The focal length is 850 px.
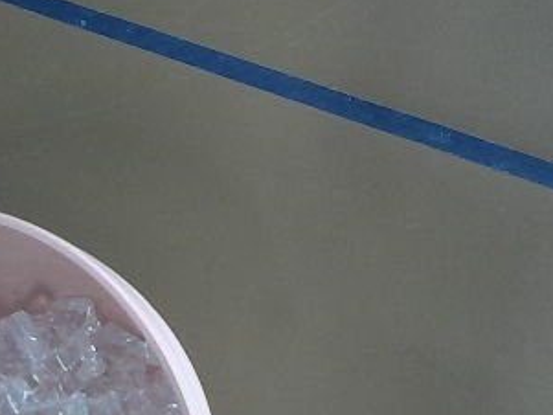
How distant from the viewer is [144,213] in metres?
0.372

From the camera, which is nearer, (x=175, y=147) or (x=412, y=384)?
(x=412, y=384)

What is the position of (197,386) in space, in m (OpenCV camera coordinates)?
(-0.027, 0.062, 0.303)

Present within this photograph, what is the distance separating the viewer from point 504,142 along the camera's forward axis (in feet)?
1.122

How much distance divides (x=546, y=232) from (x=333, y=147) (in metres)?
0.093

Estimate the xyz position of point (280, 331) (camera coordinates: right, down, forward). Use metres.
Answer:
(0.002, 0.051, 0.357)

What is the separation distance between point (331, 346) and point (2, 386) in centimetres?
12.6

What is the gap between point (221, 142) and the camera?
36.7 cm

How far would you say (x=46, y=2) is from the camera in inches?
15.27

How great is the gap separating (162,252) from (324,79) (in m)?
0.101

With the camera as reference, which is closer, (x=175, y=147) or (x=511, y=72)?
(x=511, y=72)

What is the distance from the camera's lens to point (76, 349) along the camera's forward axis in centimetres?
33.6

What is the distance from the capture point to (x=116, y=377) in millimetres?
332

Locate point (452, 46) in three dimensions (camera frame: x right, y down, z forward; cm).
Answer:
(7.4, -6.7, 34.8)

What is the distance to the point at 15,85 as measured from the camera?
0.389m

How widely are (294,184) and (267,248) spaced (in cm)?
2.9

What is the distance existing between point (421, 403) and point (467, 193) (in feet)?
0.281

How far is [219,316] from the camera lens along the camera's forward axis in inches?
14.29

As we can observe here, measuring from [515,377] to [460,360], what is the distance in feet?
0.072

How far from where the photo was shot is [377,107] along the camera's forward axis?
35.3 cm

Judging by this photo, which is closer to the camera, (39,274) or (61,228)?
(39,274)
